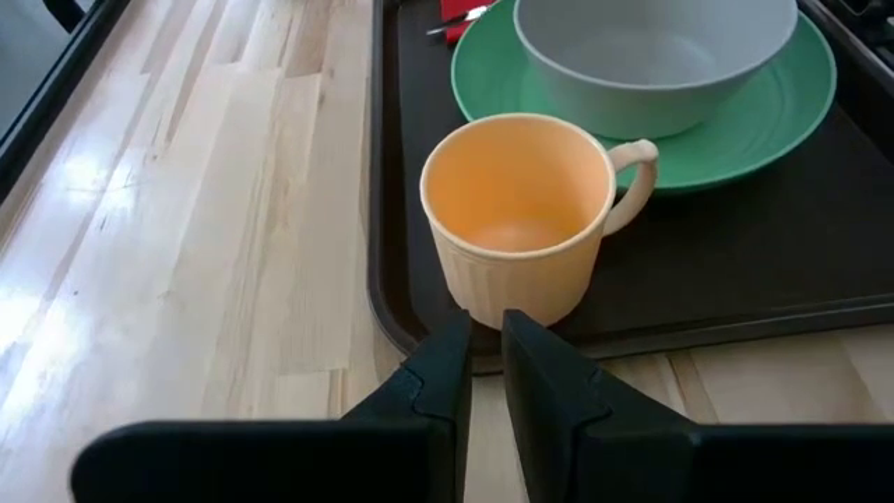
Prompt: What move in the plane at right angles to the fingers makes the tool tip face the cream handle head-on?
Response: Right 75 millimetres and up 27 millimetres.

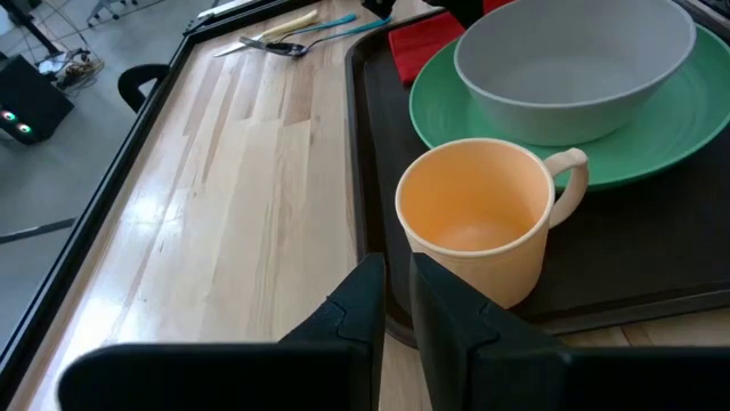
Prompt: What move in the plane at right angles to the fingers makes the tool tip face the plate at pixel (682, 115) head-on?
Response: Right 232 millimetres and up 26 millimetres.

